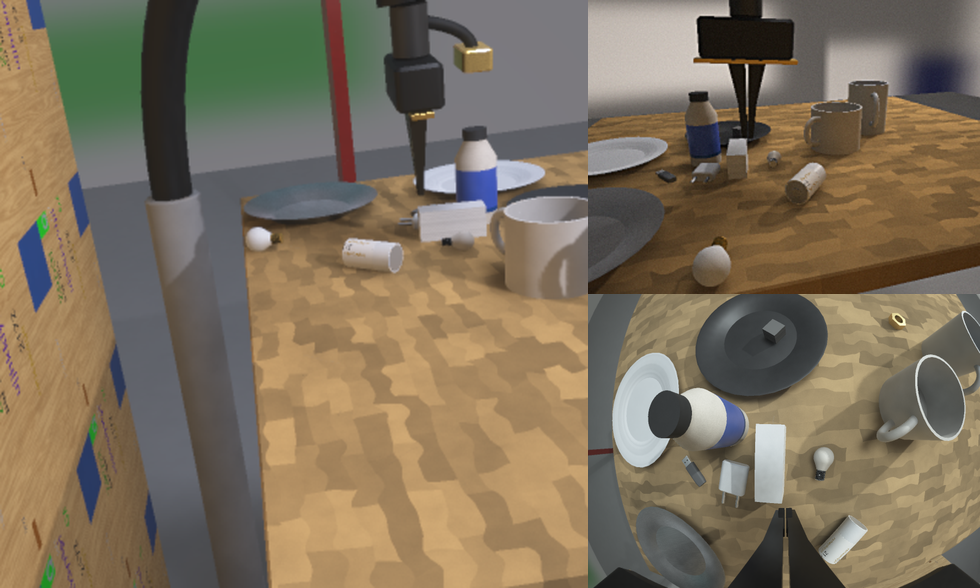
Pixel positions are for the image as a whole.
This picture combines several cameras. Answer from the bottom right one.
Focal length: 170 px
camera-nearest of the block at column 770, row 463 and the surface at column 920, row 568	block at column 770, row 463
depth order the bottle at column 697, row 420 vs the battery at column 842, row 540 - farther	battery
spatial distance the battery at column 842, row 540 to the mug at column 933, row 400 (cm)	22.3
lens-to-cube at column 774, row 331 distance (cm)	17.2
the mug at column 933, row 400 depth value (cm)	16.4
sensor-to-USB stick at column 693, row 471 distance (cm)	19.8
the bulb at column 822, row 461 depth estimate (cm)	17.5
